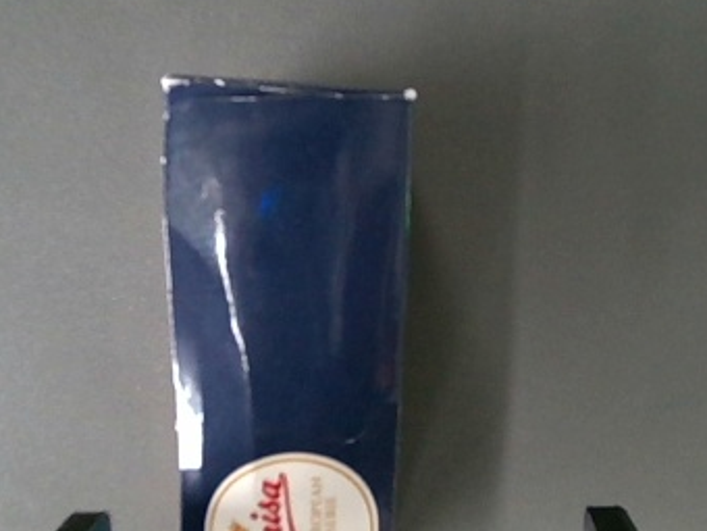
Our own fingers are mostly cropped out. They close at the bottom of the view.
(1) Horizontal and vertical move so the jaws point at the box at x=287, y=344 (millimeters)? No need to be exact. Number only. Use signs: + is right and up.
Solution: -7, +41
